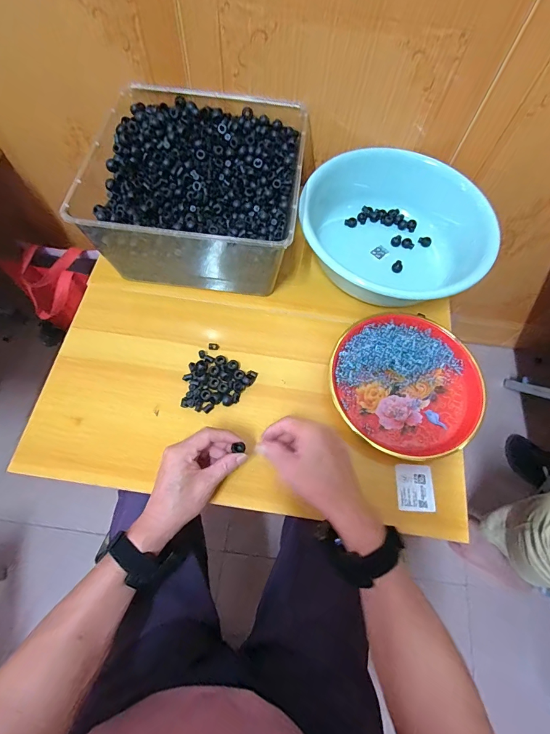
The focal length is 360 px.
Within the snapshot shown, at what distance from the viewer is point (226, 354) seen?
1.769 feet

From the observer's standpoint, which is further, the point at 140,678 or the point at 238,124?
the point at 238,124

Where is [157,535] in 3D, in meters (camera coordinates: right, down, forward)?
(-0.128, 0.183, 0.387)

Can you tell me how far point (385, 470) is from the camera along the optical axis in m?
0.482

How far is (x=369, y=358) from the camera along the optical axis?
518 mm

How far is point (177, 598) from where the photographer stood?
0.461 metres

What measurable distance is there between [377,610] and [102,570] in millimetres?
278

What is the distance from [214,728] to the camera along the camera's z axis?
1.016ft

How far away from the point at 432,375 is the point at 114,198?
21.32 inches

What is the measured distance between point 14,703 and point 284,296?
53.4 centimetres

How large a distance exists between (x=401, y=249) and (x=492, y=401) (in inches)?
25.77

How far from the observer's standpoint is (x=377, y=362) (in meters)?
0.518

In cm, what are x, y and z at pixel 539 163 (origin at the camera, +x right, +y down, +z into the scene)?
(43.8, -33.7, 59.0)

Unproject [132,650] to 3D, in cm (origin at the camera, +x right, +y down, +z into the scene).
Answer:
(-16.7, 33.3, 41.7)

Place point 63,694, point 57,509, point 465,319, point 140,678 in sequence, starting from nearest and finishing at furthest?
point 63,694 < point 140,678 < point 57,509 < point 465,319

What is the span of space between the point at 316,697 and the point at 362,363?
41.6 centimetres

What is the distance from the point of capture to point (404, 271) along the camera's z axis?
606 mm

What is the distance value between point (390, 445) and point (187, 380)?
0.982 ft

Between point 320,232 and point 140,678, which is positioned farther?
point 320,232

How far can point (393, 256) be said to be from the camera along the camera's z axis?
620mm

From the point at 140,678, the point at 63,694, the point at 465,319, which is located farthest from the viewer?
the point at 465,319

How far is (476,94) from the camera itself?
516 mm

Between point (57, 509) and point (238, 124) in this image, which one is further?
point (57, 509)
